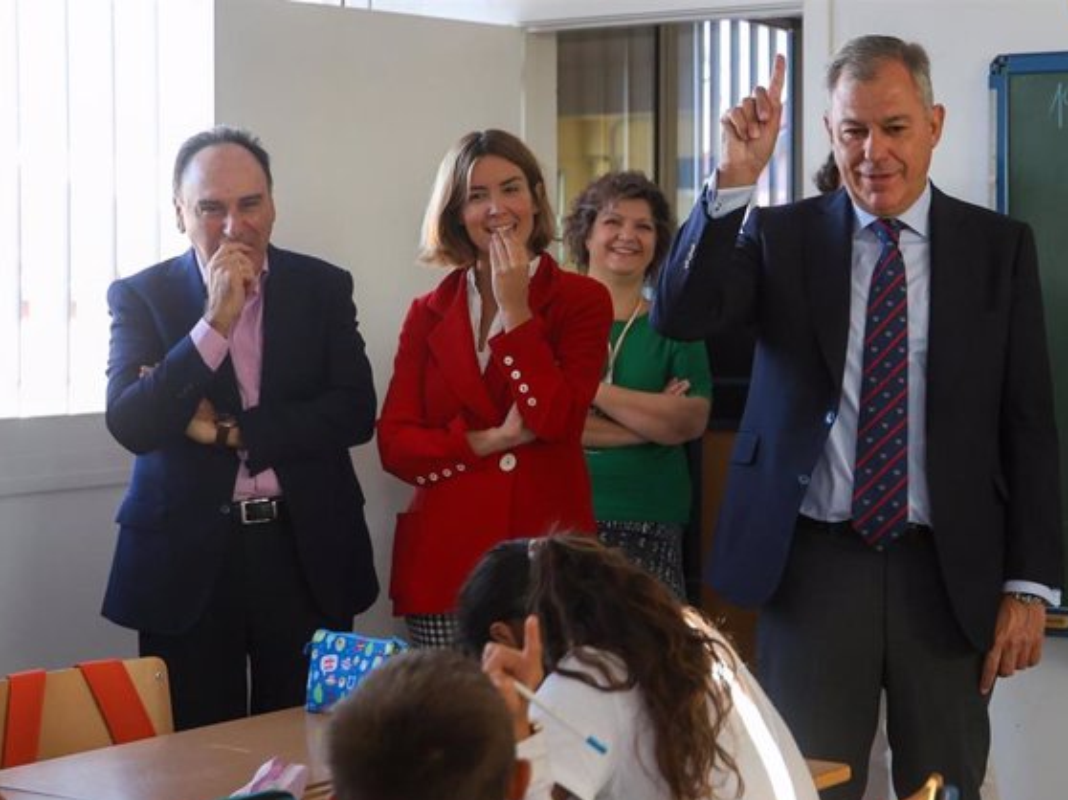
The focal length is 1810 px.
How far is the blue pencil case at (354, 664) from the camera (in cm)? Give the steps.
Edges: (307, 648), (408, 648)
Real size ≈ 17.4 cm
Apparent size = 408 - 307 = 101 px
Distance from the camera = focal length × real size / apparent size = 1810 × 17.4 / 101 = 311.8 cm
